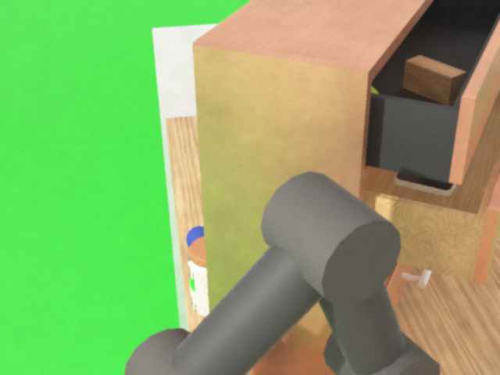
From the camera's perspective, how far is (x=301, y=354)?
0.87 meters

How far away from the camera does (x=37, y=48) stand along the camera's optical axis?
3.79m

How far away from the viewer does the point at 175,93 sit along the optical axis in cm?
155.2

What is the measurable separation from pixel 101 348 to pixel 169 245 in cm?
47.3

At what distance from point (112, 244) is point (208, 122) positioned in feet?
5.42

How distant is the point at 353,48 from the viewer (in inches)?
27.51

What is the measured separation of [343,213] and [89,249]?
6.080ft

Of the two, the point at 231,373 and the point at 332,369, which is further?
the point at 332,369

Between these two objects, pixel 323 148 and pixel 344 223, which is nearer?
pixel 344 223

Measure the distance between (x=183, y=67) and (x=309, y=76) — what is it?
0.88m

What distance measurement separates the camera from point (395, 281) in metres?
0.98

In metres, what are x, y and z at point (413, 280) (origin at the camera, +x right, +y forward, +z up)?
(0.227, 1.009, -0.129)

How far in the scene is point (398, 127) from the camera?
0.69 m

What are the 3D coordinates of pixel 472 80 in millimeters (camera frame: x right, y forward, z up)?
(205, 670, 98)

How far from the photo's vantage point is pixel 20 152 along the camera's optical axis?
2.86 m

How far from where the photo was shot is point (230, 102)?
728 millimetres

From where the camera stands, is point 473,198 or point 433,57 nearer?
point 473,198
